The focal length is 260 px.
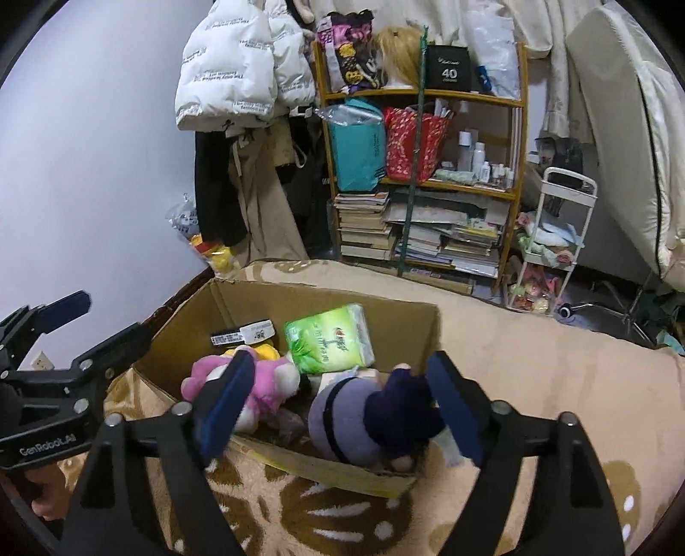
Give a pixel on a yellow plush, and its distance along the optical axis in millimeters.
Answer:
[261,351], 264 millimeters

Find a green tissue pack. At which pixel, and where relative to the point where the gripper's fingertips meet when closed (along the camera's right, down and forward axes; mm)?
[327,338], offset (-13, 10, 92)

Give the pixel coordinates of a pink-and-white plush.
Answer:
(266, 385)

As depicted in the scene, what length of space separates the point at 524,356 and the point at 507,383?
54 millimetres

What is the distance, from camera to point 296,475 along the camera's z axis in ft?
0.64

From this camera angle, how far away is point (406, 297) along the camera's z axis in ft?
1.31

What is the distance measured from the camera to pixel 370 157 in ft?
2.66

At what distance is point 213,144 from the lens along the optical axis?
74.8cm

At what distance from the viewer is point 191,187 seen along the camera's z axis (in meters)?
0.98

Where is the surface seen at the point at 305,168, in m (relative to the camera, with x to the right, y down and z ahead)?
(-0.148, -0.473, 1.008)

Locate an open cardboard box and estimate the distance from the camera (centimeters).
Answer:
(410, 324), 23.0 centimeters

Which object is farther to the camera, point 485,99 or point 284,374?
point 485,99

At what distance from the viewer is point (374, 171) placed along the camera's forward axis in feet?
2.78

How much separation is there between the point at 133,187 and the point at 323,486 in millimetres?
1133

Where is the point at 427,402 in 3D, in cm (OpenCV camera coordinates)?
(4.6, 6.3, 12.6)

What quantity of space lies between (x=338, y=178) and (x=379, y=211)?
0.19 metres

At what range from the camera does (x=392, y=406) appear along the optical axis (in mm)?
129

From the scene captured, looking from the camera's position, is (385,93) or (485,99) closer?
(485,99)

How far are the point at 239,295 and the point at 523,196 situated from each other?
93.8cm

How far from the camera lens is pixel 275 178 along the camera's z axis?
91.2cm

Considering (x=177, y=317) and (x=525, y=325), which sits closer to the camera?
(x=177, y=317)
